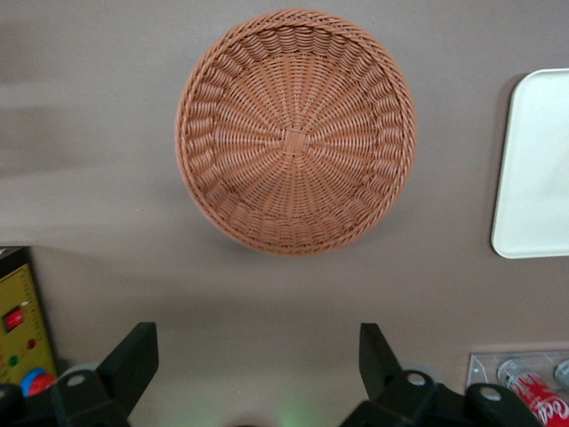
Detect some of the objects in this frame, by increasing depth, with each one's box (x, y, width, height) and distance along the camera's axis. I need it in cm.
round wicker basket: [176, 9, 239, 246]; 45.5 cm
yellow control box: [0, 246, 56, 150]; 49.3 cm
white plastic tray: [492, 68, 77, 190]; 51.0 cm
red soda can: [498, 359, 71, 68]; 54.9 cm

